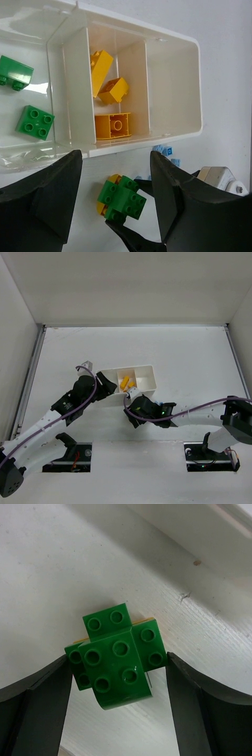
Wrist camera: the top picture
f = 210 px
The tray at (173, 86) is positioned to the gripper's right.
